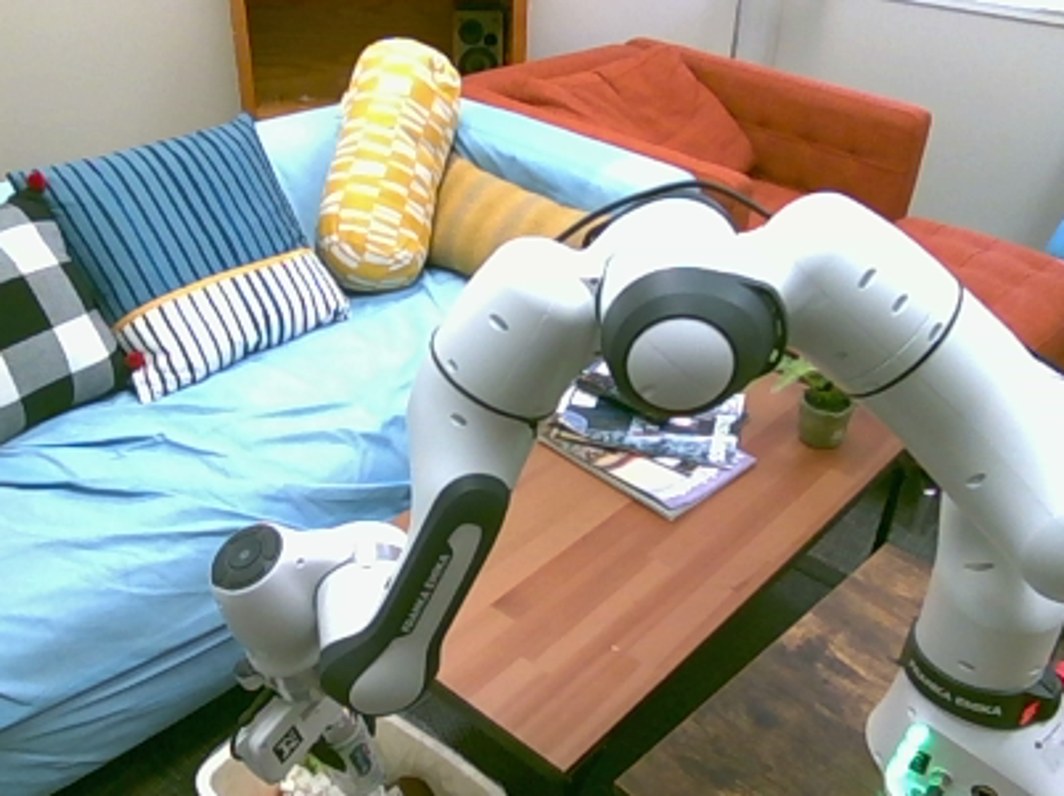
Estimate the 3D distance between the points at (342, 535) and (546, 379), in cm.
26.2
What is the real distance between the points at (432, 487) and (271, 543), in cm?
18.0
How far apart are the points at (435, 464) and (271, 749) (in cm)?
37.4
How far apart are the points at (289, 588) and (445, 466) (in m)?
0.202
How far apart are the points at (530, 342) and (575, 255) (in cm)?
7.1
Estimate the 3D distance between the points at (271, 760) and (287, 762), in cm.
2.6
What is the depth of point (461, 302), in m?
0.792
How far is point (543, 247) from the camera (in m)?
0.758
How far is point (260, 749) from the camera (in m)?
0.986
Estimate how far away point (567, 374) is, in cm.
79.5
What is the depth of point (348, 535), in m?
0.934
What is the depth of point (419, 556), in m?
0.815
